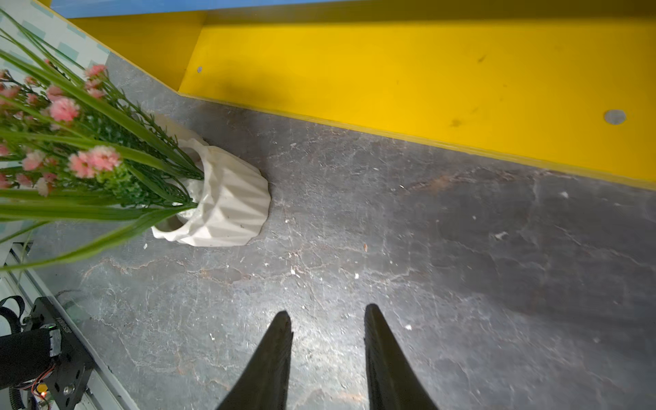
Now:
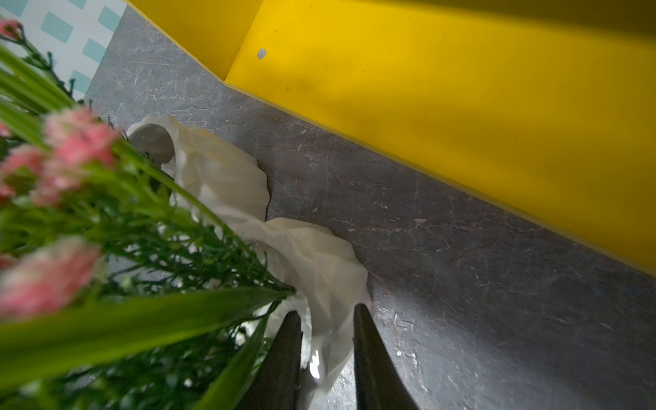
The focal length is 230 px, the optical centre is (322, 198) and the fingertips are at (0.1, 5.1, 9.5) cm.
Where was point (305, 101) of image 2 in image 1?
[228, 92]
